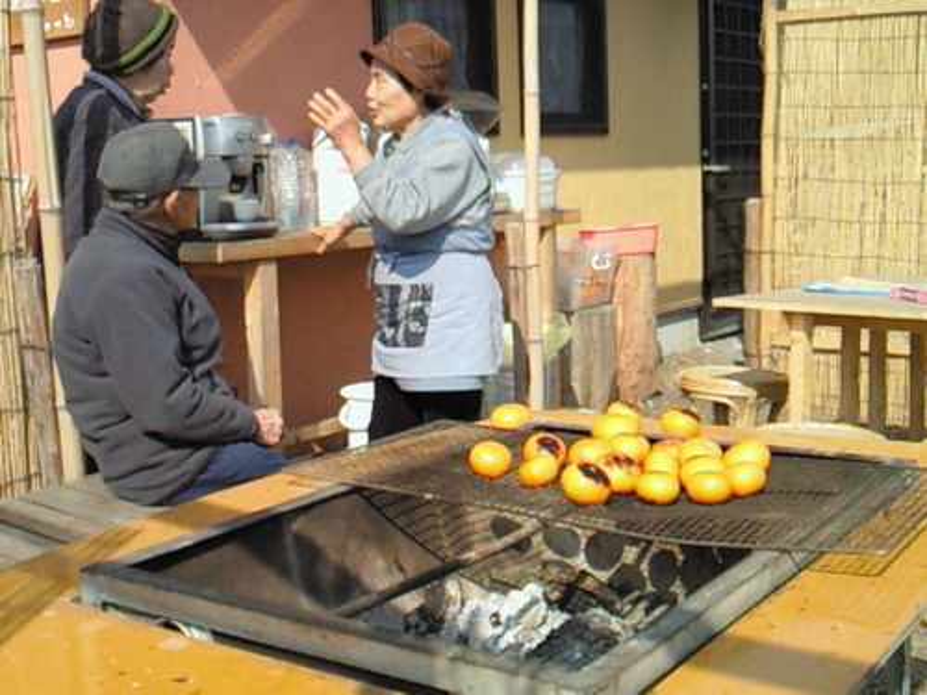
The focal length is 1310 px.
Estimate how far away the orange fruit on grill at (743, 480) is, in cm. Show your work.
Edges: (725, 475), (767, 475)
Real size ≈ 7.5 cm
Size in the image = 767 - 725 = 42 px
Distance = focal length * real size / size in the image = 1310 * 7.5 / 42 = 233.9 cm
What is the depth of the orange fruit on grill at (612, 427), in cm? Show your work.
Edges: (591, 428), (640, 429)
Real size ≈ 10.8 cm
Size in the image = sqrt((640 - 591)^2 + (429 - 428)^2) = 49 px
Distance = focal length * real size / size in the image = 1310 * 10.8 / 49 = 288.7 cm
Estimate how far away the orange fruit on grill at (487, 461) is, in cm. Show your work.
Edges: (467, 459), (512, 459)
Real size ≈ 8.9 cm
Size in the image = 512 - 467 = 45 px
Distance = focal length * real size / size in the image = 1310 * 8.9 / 45 = 259.1 cm
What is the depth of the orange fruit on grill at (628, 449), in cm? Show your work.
Edges: (611, 446), (651, 446)
Real size ≈ 8.2 cm
Size in the image = 651 - 611 = 40 px
Distance = focal length * real size / size in the image = 1310 * 8.2 / 40 = 268.5 cm
